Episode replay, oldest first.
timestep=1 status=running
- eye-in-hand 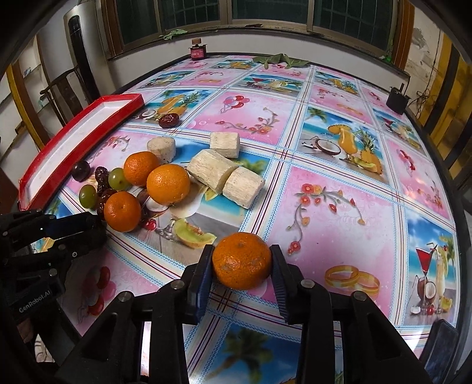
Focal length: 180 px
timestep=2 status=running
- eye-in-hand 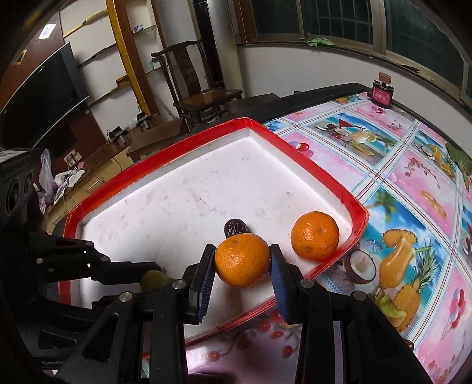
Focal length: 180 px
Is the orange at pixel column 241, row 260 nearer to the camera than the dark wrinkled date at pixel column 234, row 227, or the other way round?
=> the orange
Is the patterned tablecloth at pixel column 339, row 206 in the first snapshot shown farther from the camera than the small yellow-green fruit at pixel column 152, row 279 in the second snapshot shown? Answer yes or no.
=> yes
